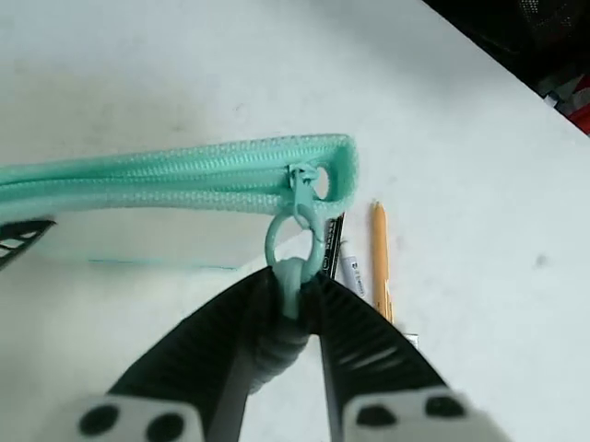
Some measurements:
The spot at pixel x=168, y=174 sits 129 millimetres from the camera.
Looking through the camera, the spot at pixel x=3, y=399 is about 263 millimetres away.
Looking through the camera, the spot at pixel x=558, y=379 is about 376 millimetres away.
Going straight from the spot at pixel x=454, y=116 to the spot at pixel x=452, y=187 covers 77 millimetres.
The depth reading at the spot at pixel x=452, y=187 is 398 millimetres.
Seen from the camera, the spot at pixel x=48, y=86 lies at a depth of 321 millimetres.
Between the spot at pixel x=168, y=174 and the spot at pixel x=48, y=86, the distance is 262 millimetres.
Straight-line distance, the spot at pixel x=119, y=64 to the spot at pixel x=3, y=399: 257 millimetres.
